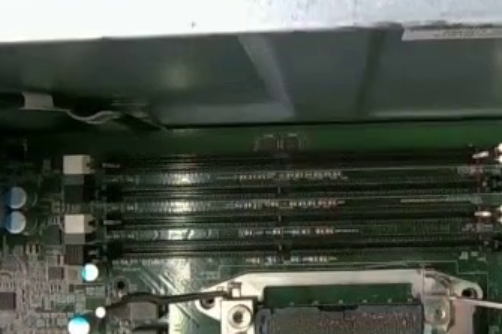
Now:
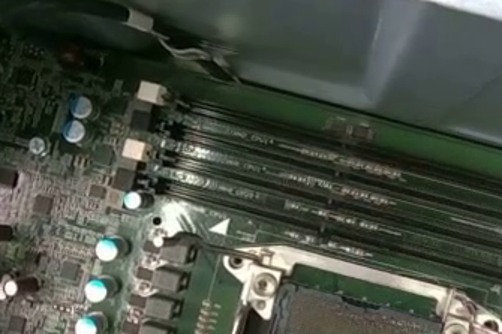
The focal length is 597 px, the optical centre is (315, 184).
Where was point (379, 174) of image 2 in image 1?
[321, 178]
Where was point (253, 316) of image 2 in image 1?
out of view
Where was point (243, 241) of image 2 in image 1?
[209, 281]
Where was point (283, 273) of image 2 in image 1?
[255, 300]
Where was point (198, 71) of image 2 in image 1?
[119, 129]
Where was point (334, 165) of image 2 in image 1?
[275, 182]
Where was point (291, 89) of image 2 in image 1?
[212, 121]
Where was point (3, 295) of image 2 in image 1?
out of view
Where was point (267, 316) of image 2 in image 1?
out of view
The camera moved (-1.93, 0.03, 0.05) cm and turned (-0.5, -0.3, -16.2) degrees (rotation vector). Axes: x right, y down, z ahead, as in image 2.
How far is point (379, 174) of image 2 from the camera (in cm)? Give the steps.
Match in image 1: (321, 178)
Lens distortion: small
With the camera's turn undone = (321, 178) rotated by (0.5, 0.3, 16.2) degrees = (326, 175)
Disparity in x = 326 - 379 = -53 px
Pixels from centre = 326 - 315 = 11 px
Depth = (focal length * move right - pixels from centre * move ahead) / disparity = (597 * (-1.93) - 11 * 0.05) / (-53) = (-1152.21 - 0.55) / (-53) = -1152.76 / (-53) = 21.8 cm
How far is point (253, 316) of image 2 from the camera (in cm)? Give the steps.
Match in image 1: out of view, so can't triangulate
Depth ~ 21.3 cm
